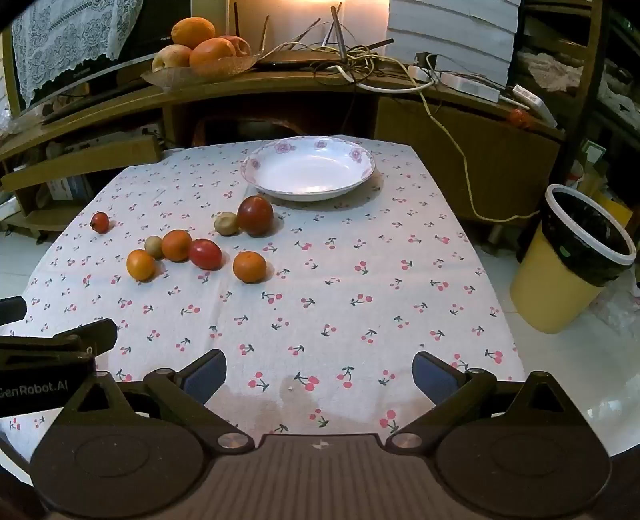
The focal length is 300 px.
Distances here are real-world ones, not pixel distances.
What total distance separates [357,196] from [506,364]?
271mm

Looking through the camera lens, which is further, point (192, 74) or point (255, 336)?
point (192, 74)

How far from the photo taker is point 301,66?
48.8 cm

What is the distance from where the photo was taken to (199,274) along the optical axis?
0.283 m

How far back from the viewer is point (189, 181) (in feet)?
1.361

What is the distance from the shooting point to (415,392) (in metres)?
0.203

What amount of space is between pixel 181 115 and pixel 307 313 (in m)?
0.507

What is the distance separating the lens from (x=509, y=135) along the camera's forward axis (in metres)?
0.464

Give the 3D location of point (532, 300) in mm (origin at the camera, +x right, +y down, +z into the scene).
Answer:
(478, 42, 555)

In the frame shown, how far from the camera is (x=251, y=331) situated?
0.240 m

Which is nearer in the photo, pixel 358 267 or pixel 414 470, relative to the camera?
pixel 414 470

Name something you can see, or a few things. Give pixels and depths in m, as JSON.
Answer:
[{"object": "counter", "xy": [360, 288], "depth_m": 0.271}]

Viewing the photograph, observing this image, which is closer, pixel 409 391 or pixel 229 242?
pixel 409 391

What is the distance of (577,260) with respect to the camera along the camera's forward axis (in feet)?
1.329

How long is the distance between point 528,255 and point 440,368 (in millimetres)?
647

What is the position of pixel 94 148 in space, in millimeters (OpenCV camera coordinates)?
(-487, -284, 446)

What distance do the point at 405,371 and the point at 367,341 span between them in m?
0.039

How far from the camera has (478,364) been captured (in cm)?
21.4
